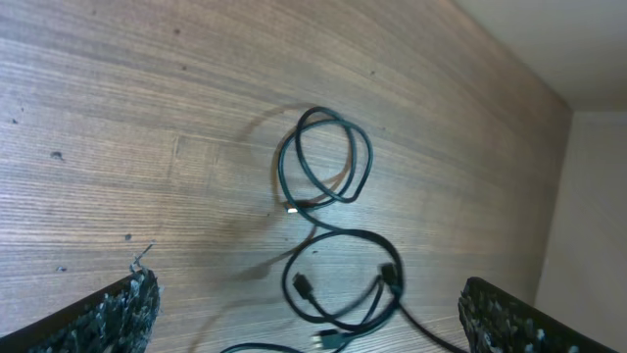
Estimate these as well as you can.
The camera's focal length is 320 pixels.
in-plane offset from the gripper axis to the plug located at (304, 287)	1 centimeter left, then 21 centimeters down
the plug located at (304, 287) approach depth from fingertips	21 centimeters
